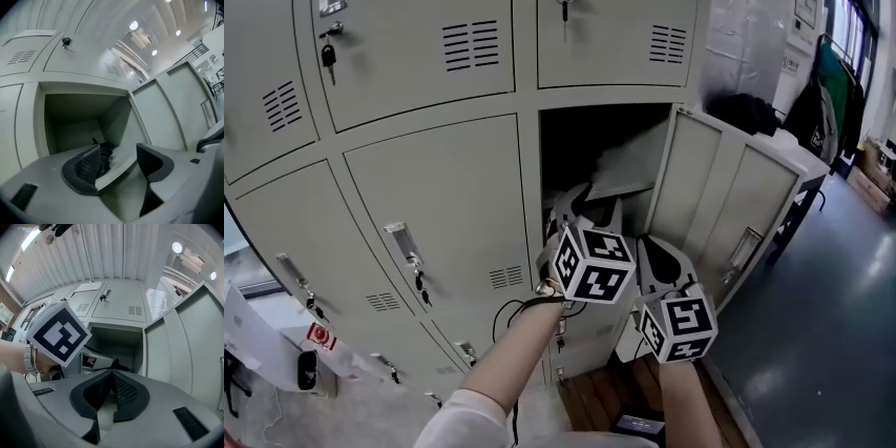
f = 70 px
- closer: pixel (x=159, y=69) or pixel (x=172, y=147): Pixel (x=172, y=147)
- distance camera to pixel (x=159, y=112): 7 inches
- pixel (x=155, y=71) camera depth: 159 inches
- pixel (x=154, y=98) z-depth: 7 inches
- depth of pixel (x=154, y=123): 7 inches
- direct distance pixel (x=159, y=69)–pixel (x=159, y=112): 234 inches
